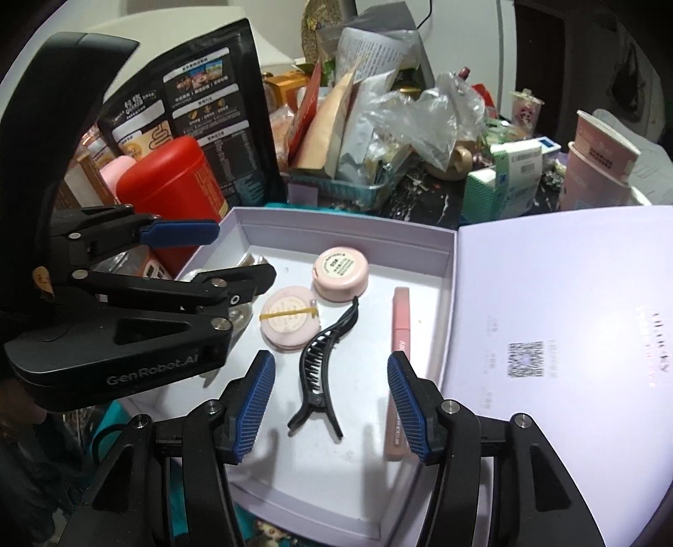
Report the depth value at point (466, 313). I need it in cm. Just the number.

13.6

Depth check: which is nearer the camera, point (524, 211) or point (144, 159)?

point (144, 159)

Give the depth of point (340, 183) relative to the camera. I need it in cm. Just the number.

29.0

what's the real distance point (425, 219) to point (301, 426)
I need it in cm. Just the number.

26.7

